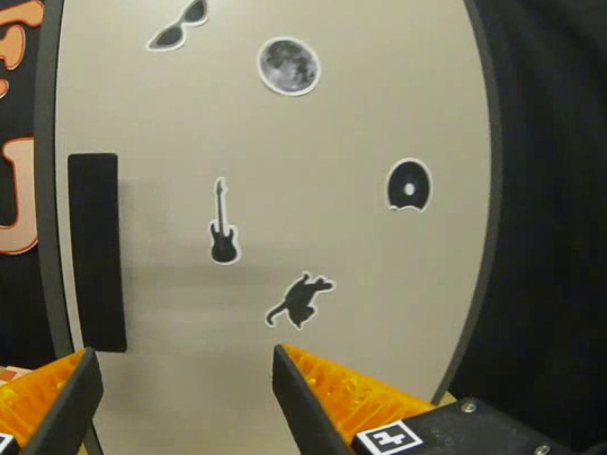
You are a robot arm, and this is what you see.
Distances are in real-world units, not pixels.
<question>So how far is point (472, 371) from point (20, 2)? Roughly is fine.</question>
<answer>176 centimetres</answer>
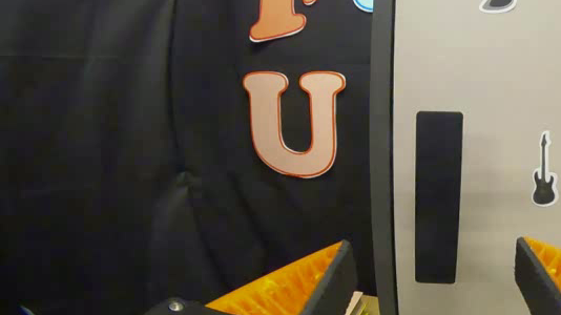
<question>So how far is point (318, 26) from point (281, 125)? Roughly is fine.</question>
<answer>31 centimetres</answer>
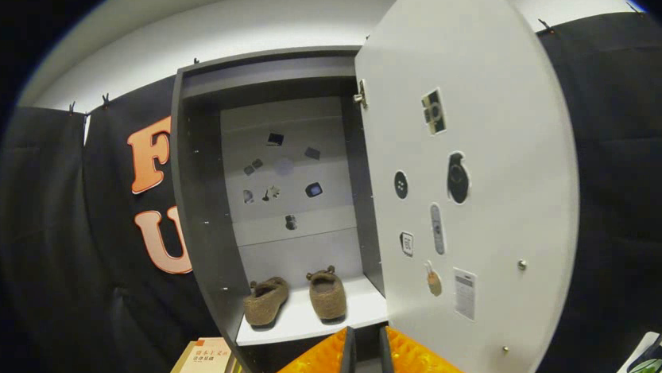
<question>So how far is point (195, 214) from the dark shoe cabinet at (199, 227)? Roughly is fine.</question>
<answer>3 centimetres</answer>
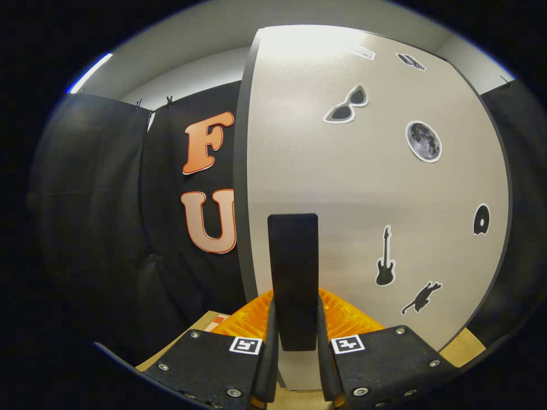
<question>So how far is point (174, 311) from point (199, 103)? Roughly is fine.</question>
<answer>124 centimetres</answer>
